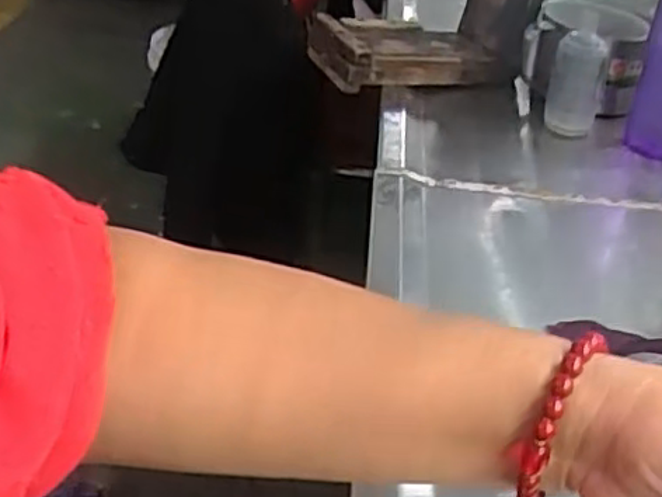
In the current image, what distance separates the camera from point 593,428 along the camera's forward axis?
0.257m

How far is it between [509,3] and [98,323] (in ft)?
2.578

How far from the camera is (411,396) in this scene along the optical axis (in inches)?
11.04

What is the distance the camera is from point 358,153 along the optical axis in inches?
56.75

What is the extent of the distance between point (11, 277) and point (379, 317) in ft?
0.380

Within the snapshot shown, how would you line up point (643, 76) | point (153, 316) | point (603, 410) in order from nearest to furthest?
point (603, 410) → point (153, 316) → point (643, 76)

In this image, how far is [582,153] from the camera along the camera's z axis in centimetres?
83.3

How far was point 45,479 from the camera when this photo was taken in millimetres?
311

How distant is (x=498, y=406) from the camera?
274 millimetres

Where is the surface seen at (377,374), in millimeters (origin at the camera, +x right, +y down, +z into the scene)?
(16, 43, 281)

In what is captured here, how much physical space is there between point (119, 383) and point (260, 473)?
0.063 metres

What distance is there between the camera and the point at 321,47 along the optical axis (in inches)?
37.41

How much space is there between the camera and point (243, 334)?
29.9cm

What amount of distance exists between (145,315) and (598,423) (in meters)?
0.162

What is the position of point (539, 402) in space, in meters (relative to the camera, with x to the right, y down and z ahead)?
(0.069, 0.051, 0.267)

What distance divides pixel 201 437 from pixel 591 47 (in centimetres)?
64.1

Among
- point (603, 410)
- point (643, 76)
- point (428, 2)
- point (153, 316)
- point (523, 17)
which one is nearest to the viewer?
point (603, 410)

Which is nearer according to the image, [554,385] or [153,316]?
[554,385]

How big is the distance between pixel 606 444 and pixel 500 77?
76.5 cm

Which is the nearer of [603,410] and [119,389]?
[603,410]

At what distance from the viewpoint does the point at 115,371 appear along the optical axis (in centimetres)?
31.3

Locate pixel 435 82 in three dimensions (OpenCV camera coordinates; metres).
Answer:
(0.120, -0.187, 0.944)

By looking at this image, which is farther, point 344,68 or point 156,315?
point 344,68
